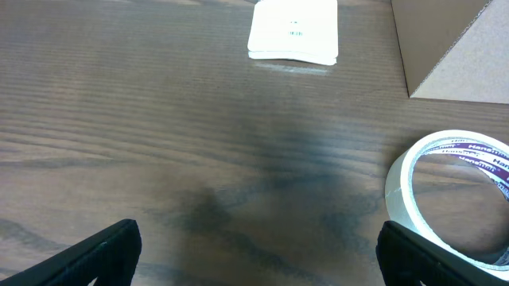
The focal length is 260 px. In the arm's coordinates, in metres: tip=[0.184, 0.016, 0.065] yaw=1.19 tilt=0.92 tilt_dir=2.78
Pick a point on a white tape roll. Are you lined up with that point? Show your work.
White tape roll: pixel (469, 145)
Where the gripper would land if it went straight down: (257, 250)
Error right in the picture: about 0.144 m
Error up in the picture: about 0.066 m
Picture right, in the arm's axes = (cos(yaw), sin(yaw)) = (cos(1.19), sin(1.19)) = (0.372, 0.928)
Picture up, in the arm's axes = (-sin(yaw), cos(yaw)) = (-0.928, 0.372)
Move = error right * picture right + error up * picture up = 0.144 * (0.372, 0.928) + 0.066 * (-0.928, 0.372) = (-0.008, 0.158) m
Target = tip + move = (0.184, 0.016) + (-0.008, 0.158) = (0.176, 0.174) m
Distance to move = sqrt((-0.008)^2 + 0.158^2) = 0.158 m
Lined up (within 0.02 m)? 0.158 >= 0.02, so no
